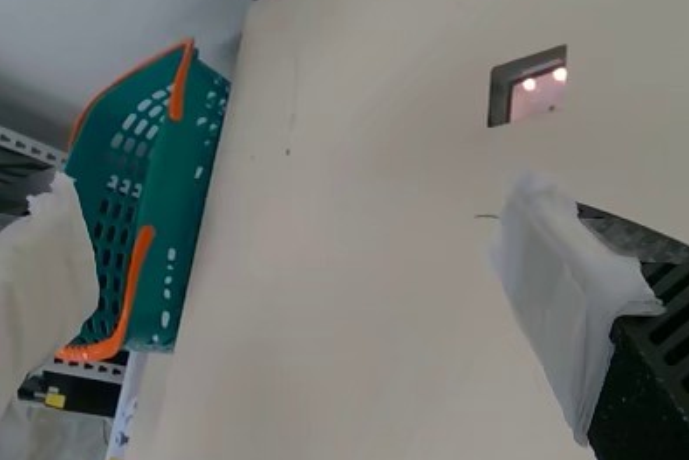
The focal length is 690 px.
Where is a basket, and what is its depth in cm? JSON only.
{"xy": [151, 200], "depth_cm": 71.5}
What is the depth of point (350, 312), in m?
0.544
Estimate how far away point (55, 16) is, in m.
1.003
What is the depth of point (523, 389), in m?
0.419
